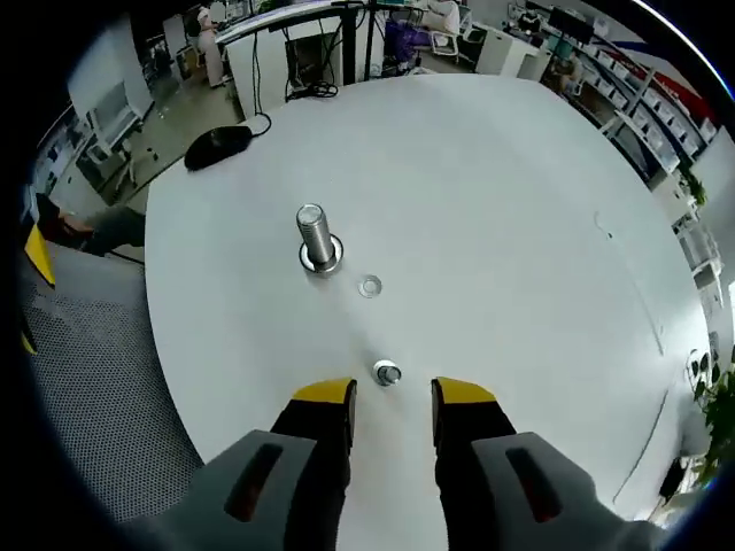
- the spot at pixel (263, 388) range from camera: 15.6 cm
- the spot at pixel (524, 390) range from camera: 16.7 cm
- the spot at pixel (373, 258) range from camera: 20.6 cm
